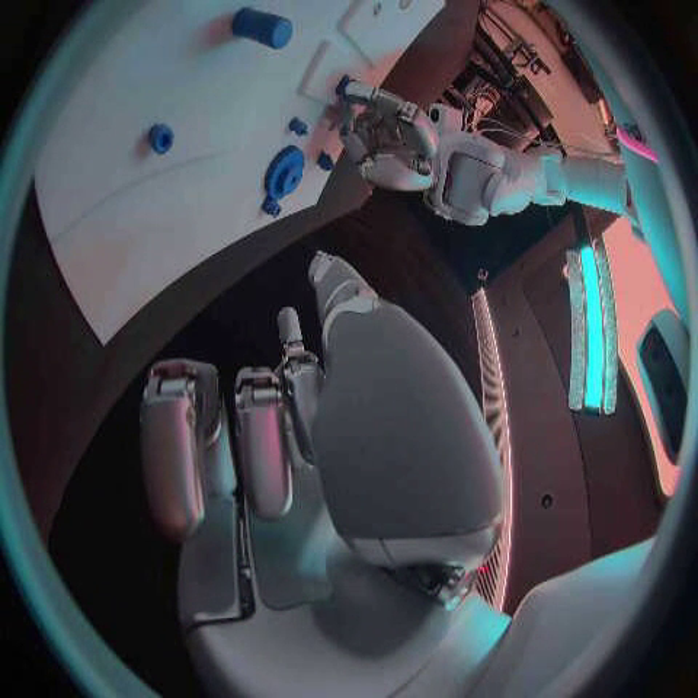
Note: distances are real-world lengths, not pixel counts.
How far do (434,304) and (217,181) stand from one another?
1777mm

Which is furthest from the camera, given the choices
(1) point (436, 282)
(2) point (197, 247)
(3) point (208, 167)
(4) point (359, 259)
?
(1) point (436, 282)

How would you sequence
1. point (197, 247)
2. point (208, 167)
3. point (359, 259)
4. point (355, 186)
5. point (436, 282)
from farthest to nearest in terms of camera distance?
point (436, 282) → point (359, 259) → point (355, 186) → point (197, 247) → point (208, 167)

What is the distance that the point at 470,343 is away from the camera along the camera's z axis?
180.3cm

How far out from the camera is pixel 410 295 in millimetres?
1470

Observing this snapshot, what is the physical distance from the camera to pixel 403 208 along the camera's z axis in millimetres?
2142

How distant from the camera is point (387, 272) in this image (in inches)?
55.51

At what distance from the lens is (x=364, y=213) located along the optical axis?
61.90 inches

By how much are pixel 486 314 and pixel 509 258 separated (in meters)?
0.864

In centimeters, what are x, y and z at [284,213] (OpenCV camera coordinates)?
(-9.9, -18.1, 28.7)

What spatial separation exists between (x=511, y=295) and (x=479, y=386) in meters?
1.054

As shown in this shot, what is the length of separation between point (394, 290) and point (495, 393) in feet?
3.759

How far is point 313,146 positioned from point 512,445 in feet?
5.613

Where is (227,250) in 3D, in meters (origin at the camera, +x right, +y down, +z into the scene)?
(-0.162, -0.110, 0.232)

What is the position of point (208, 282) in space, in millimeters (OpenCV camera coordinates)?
(-195, -77, 237)

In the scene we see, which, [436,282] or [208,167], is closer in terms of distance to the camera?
[208,167]

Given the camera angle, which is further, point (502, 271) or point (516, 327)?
point (502, 271)

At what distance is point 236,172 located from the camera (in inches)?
5.77

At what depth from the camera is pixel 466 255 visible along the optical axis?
87.10 inches

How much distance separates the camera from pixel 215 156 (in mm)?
114

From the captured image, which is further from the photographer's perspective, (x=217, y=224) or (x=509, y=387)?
(x=509, y=387)

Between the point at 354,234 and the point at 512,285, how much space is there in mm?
2028

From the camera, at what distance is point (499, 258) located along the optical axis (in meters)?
2.050
